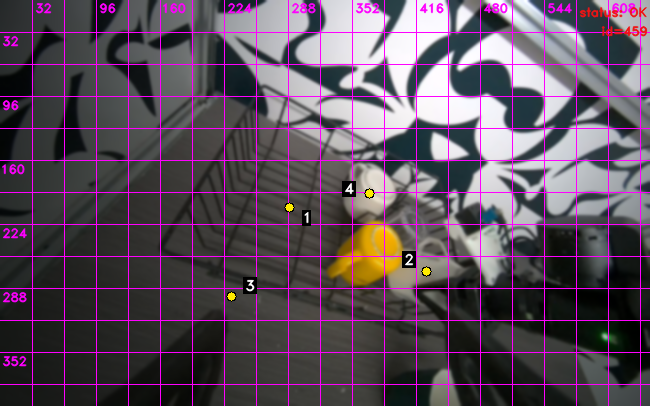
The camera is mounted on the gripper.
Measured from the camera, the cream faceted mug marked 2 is 33.7 centimetres away.
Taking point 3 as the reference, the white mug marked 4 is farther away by 9.9 centimetres.
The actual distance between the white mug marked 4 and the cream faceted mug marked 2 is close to 15.7 centimetres.
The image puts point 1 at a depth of 45.4 centimetres.
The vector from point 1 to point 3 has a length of 18.2 centimetres.
